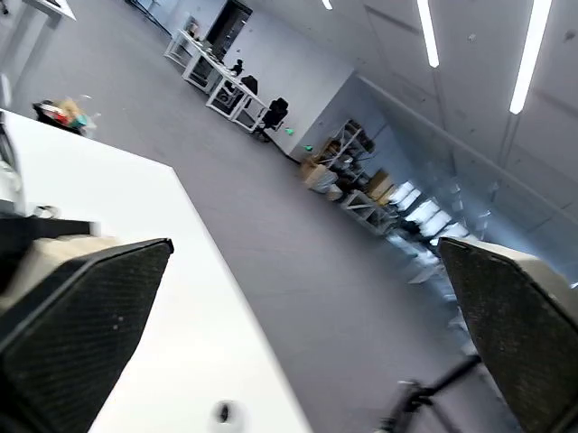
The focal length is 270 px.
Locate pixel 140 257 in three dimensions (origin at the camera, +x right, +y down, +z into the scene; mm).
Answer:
(-46, 8, 80)

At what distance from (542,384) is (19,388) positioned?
0.099 m

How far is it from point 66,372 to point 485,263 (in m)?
0.100

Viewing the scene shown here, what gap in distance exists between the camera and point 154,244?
3.47 inches

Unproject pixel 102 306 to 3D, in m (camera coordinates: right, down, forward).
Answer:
(-0.046, 0.018, 0.065)

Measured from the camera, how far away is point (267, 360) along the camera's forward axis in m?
0.496

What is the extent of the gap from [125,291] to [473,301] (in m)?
0.097

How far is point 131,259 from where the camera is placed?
76mm

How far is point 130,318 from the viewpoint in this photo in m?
0.076

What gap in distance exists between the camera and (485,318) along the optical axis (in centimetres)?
7.4

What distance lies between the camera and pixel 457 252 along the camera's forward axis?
0.087 meters

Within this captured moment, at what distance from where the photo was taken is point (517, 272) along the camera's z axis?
63mm

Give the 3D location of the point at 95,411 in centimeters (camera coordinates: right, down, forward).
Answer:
(-4.7, 4.2, 6.3)

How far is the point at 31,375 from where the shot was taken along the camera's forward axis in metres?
0.046

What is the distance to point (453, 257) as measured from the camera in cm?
8.9

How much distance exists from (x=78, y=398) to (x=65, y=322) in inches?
0.68

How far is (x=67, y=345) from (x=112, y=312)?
0.047 feet

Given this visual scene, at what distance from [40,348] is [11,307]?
11 mm
